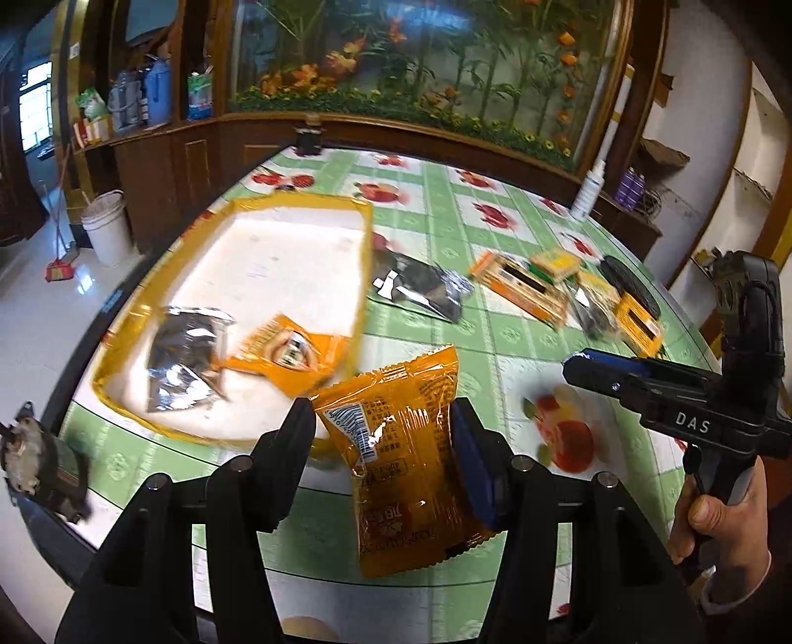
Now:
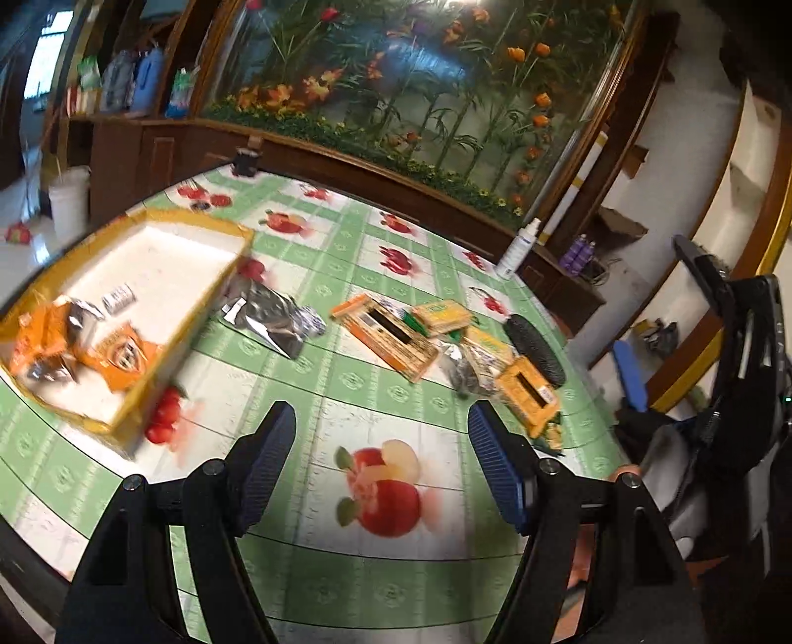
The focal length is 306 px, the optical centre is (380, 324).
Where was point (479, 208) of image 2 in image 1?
[529, 153]
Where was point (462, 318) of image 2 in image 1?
[573, 264]
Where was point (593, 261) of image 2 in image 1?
[645, 194]
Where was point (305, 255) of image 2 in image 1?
[416, 221]
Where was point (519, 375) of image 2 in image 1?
[629, 312]
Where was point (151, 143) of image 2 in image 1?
[182, 149]
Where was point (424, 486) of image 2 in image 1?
[591, 422]
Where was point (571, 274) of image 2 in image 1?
[627, 209]
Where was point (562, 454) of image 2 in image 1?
hidden
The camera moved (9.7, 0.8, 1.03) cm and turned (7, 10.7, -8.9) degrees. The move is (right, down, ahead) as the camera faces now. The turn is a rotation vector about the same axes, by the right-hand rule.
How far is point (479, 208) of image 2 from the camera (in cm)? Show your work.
Same point in image 1: (529, 153)
Lens distortion: too large to triangulate
Estimated depth ≈ 135.2 cm
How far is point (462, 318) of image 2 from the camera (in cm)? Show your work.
Same point in image 1: (573, 264)
Lens distortion: too large to triangulate
Estimated depth ≈ 40.3 cm
